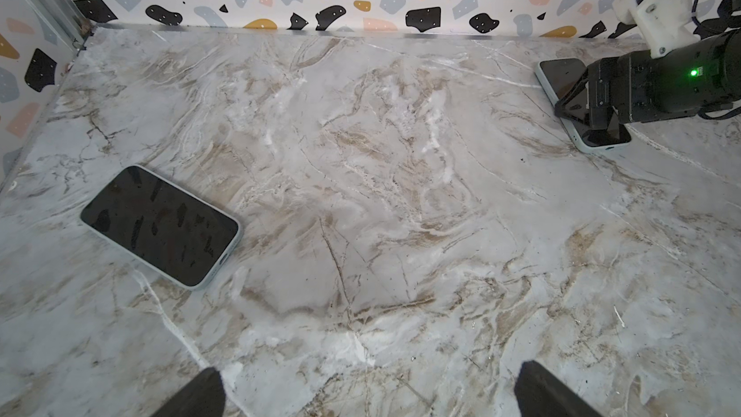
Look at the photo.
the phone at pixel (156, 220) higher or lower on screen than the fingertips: Higher.
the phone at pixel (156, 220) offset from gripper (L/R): Left 8.2 inches.
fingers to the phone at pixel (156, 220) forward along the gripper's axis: 8.1 inches.
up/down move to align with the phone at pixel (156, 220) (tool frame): Down 2.0 inches.
